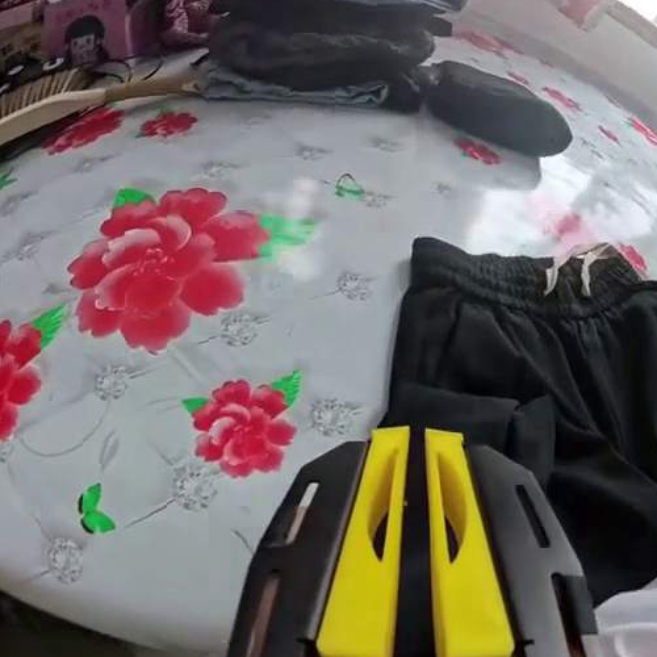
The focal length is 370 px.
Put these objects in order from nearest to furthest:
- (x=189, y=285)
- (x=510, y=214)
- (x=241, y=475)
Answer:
(x=241, y=475)
(x=189, y=285)
(x=510, y=214)

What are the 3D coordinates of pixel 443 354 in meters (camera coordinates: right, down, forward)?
(0.128, 0.026, 0.403)

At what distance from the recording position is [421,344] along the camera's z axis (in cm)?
40.4

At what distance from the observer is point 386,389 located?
0.384 meters

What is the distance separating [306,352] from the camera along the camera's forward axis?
1.311 ft

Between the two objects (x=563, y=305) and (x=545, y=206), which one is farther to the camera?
(x=545, y=206)

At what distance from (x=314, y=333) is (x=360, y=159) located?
1.140 feet

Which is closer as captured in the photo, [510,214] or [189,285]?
[189,285]

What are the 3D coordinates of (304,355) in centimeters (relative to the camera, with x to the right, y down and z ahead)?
(-2.6, 2.7, 39.8)

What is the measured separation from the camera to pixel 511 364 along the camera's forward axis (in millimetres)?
394

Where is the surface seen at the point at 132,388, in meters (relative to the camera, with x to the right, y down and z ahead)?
(-0.206, 0.050, 0.364)

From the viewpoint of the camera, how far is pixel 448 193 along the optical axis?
1.937ft

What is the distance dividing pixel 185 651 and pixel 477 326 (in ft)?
1.506

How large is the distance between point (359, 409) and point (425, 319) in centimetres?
13.2

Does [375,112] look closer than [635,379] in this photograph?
No

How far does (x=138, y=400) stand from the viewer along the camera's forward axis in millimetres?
358

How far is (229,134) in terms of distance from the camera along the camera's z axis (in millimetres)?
607

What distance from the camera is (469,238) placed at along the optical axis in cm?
53.5

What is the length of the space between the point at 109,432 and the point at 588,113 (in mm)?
1685

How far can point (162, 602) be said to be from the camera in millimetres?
252

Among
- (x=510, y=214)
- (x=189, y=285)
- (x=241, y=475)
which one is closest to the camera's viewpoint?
(x=241, y=475)

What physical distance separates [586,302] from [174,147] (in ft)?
2.277

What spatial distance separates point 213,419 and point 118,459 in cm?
10.3
